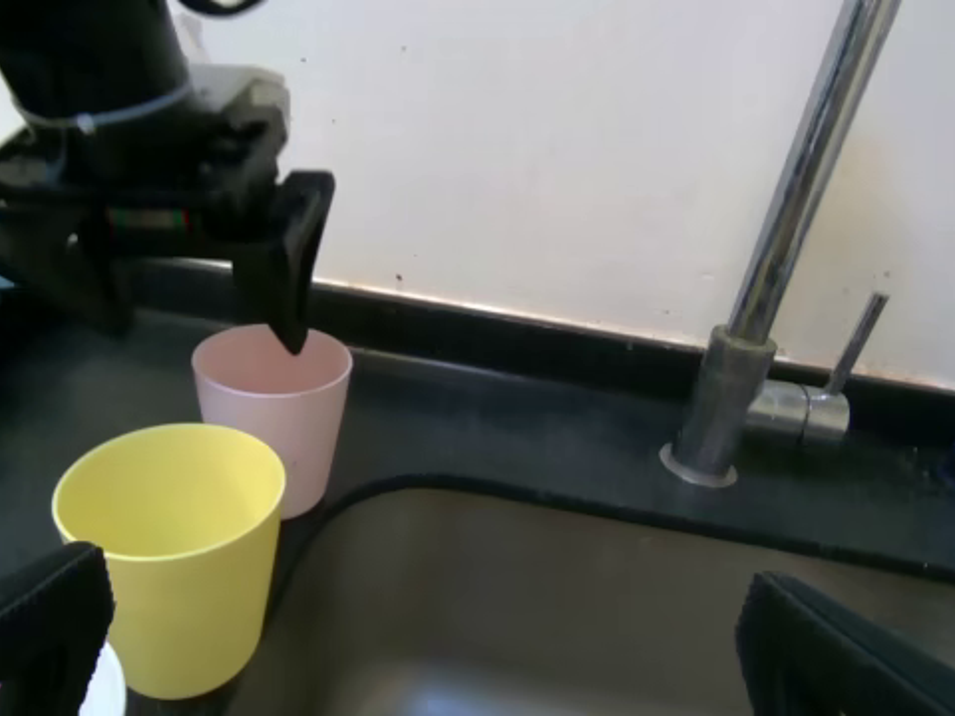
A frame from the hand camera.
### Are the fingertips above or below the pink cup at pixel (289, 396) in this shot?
below

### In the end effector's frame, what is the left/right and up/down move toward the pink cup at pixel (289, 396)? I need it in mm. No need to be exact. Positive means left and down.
[65, 76]

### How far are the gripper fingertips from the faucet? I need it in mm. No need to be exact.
334

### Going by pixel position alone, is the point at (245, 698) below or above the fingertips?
below

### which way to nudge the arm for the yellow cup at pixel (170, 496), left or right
left

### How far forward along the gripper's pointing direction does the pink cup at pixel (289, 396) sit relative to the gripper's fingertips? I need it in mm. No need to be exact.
181

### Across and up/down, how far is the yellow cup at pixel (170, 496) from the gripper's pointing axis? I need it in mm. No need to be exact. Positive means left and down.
[106, 96]

